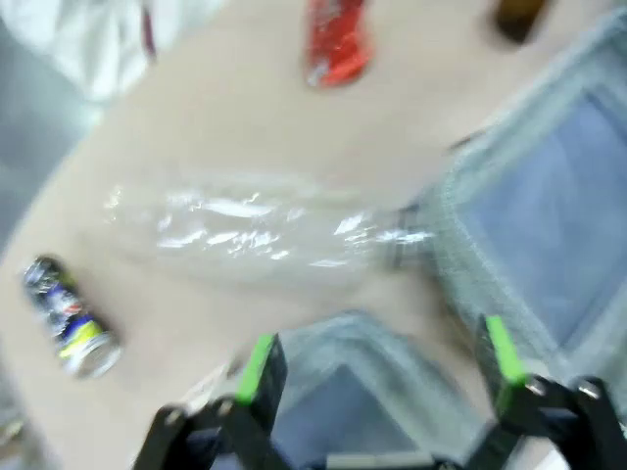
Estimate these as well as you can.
The picture puts the spot at x=419, y=271 at a depth of 28.1 cm.
Taking depth into account, the spot at x=424, y=307 and the spot at x=26, y=246 are 47.4 cm apart.
Of the spot at x=26, y=246 and the spot at x=49, y=436, the one sitting further away is the spot at x=26, y=246.
